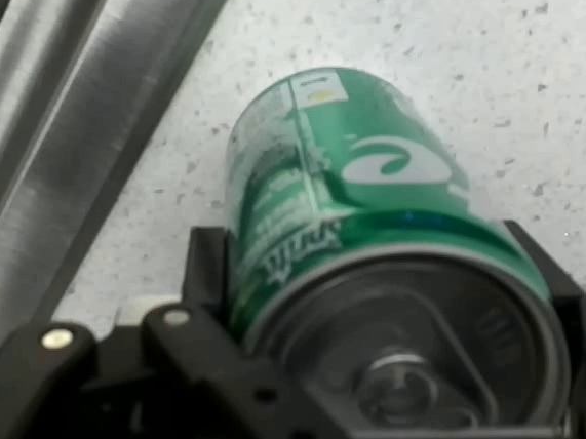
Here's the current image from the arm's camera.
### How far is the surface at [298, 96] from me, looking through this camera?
18.6 cm

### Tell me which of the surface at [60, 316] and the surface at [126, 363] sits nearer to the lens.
the surface at [126, 363]

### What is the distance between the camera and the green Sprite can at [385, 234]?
12.9 cm

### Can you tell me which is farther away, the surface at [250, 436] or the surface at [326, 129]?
the surface at [326, 129]

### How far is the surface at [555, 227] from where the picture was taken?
24.4 cm

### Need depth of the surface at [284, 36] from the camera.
21.1 cm

